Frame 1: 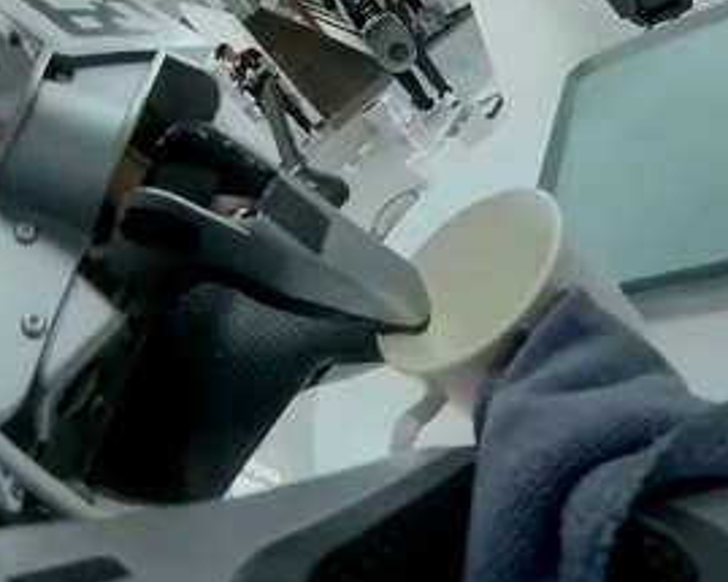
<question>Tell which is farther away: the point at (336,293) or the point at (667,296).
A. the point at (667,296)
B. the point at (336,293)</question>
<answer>A</answer>
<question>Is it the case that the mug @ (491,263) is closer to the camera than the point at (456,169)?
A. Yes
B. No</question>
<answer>A</answer>
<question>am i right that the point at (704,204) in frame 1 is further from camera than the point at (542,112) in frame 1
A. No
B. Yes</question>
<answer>A</answer>
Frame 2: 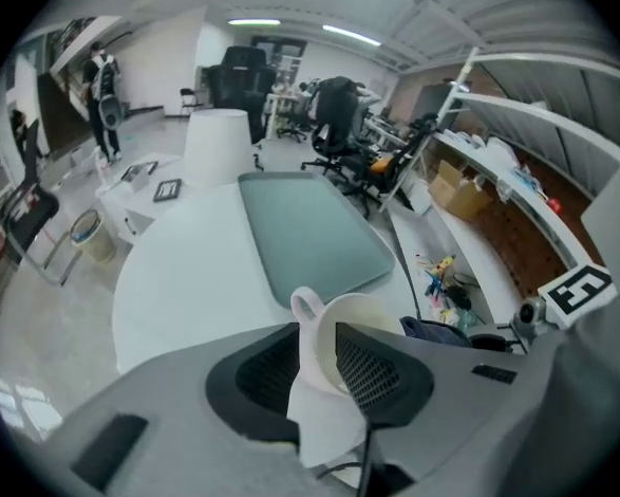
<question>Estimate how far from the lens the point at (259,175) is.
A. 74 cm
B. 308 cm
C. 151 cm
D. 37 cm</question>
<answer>D</answer>
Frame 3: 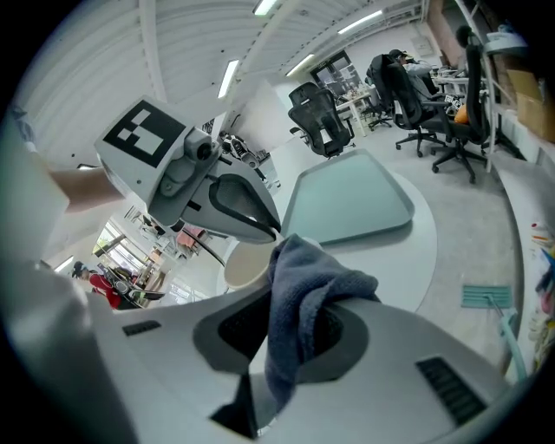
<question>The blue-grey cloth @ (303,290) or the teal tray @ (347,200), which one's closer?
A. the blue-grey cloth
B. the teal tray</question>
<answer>A</answer>
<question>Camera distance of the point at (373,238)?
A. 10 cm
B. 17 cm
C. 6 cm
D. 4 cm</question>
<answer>B</answer>
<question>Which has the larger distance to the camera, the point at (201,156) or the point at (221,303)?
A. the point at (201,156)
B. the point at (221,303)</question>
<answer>A</answer>
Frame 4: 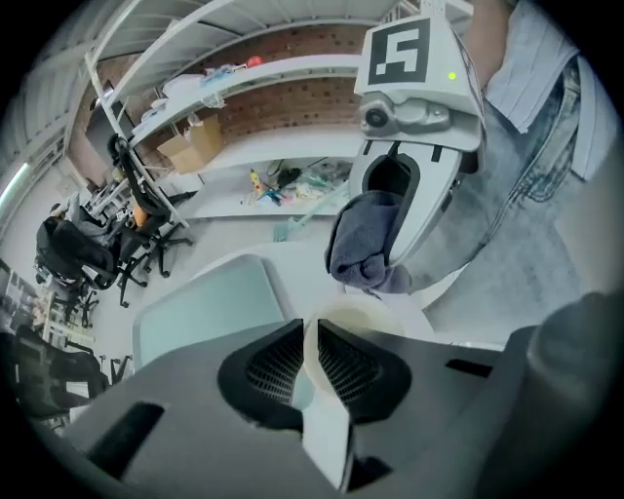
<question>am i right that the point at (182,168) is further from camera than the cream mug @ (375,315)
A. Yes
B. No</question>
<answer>A</answer>
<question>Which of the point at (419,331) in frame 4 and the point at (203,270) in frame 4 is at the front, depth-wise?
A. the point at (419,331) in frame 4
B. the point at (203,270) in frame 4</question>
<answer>A</answer>
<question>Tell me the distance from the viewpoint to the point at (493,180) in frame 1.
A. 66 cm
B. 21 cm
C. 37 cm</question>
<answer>C</answer>
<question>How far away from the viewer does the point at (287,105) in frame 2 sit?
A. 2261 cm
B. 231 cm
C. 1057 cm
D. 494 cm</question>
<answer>B</answer>
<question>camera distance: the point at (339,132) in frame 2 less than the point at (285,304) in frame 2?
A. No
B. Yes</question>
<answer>A</answer>
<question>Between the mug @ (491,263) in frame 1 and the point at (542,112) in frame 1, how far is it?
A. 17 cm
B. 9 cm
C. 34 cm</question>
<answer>C</answer>
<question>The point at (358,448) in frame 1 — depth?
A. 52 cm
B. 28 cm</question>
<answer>B</answer>
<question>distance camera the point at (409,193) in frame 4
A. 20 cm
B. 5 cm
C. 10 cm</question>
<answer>C</answer>
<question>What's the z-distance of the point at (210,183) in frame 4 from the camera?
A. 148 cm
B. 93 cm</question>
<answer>A</answer>
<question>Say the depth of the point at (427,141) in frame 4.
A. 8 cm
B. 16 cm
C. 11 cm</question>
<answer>A</answer>
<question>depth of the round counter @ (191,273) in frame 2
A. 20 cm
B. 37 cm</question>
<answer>A</answer>
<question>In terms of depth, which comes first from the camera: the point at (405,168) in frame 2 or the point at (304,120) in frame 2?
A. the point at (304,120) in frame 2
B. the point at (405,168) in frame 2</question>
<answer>B</answer>
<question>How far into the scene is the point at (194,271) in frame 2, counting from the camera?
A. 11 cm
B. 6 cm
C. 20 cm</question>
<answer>C</answer>
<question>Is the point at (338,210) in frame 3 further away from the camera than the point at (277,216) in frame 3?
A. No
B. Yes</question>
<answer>B</answer>
